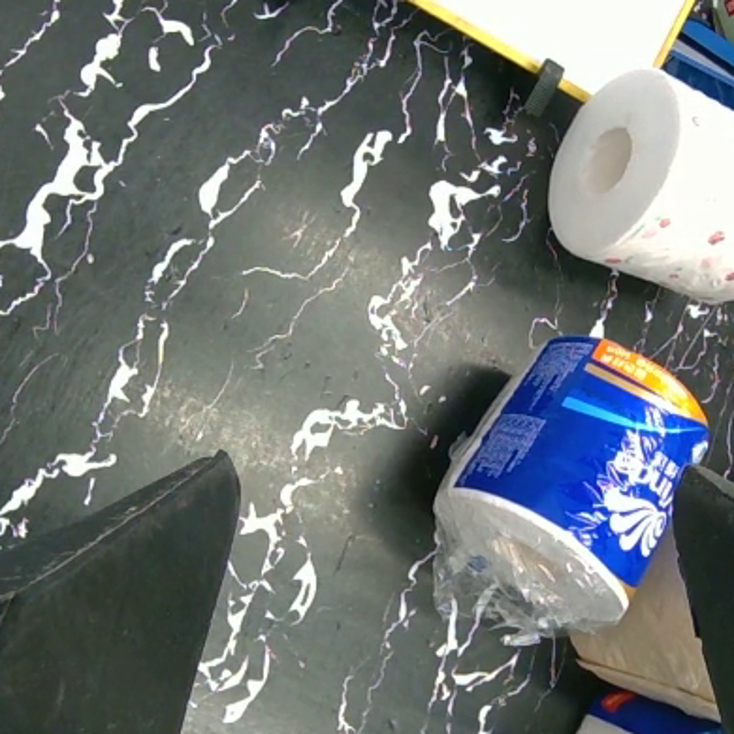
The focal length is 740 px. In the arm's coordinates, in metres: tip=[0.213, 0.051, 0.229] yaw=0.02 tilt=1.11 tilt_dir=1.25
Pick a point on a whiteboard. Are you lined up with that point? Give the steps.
Whiteboard: at (595, 0)
Spot straight below the gripper: (189, 477)
Offset right in the image: about 0.197 m
Offset up in the image: about 0.272 m
Image right, in the arm's axes = (cos(yaw), sin(yaw)) = (cos(0.02), sin(0.02)) = (1.000, 0.020)
Image up, in the arm's axes = (-sin(yaw), cos(yaw)) = (-0.020, 1.000)
Move = offset right * image right + offset up * image up = 0.197 * (1.000, 0.020) + 0.272 * (-0.020, 1.000) = (0.192, 0.276) m
Target = tip + move = (0.213, 0.051) + (0.192, 0.276) = (0.405, 0.327) m
Distance to move = sqrt(0.192^2 + 0.276^2) = 0.336 m
Lined up (within 0.02 m)? 0.336 >= 0.02, so no
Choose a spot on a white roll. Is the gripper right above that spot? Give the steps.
White roll: at (674, 192)
Spot straight below the gripper: (189, 477)
Offset right in the image: about 0.209 m
Offset up in the image: about 0.145 m
Image right, in the arm's axes = (cos(yaw), sin(yaw)) = (cos(0.02), sin(0.02)) = (1.000, 0.020)
Image up, in the arm's axes = (-sin(yaw), cos(yaw)) = (-0.020, 1.000)
Move = offset right * image right + offset up * image up = 0.209 * (1.000, 0.020) + 0.145 * (-0.020, 1.000) = (0.206, 0.149) m
Target = tip + move = (0.213, 0.051) + (0.206, 0.149) = (0.419, 0.200) m
Distance to move = sqrt(0.206^2 + 0.149^2) = 0.254 m
Lined up (within 0.02 m)? 0.254 >= 0.02, so no
